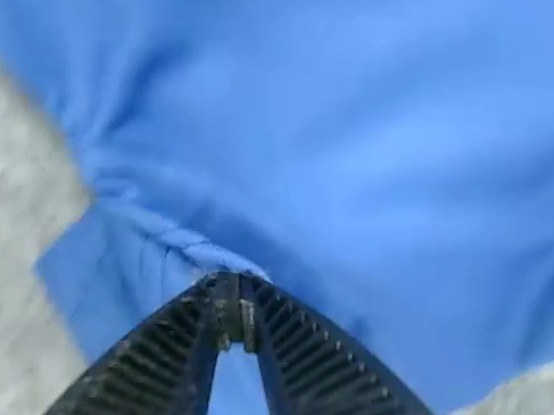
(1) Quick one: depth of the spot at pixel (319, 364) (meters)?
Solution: ~0.098 m
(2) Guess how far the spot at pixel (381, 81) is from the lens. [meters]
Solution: ~0.139 m
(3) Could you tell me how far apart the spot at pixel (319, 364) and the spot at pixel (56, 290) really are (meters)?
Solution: ~0.093 m
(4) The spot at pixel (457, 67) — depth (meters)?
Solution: ~0.140 m
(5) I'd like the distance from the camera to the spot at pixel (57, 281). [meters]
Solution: ~0.153 m
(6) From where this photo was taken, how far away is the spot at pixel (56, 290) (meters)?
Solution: ~0.154 m
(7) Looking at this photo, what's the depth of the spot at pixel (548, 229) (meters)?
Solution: ~0.153 m
